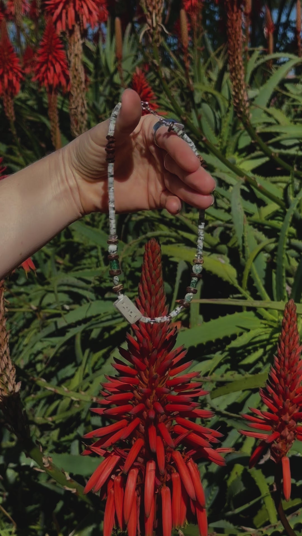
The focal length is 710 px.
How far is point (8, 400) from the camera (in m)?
0.767
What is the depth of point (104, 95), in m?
1.757
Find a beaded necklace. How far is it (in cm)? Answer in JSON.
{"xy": [113, 236], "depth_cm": 69.4}
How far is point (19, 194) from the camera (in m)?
0.755
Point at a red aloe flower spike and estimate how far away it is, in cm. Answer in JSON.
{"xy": [51, 61], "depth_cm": 155.4}
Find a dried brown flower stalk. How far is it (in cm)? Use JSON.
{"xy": [77, 84], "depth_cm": 125.9}
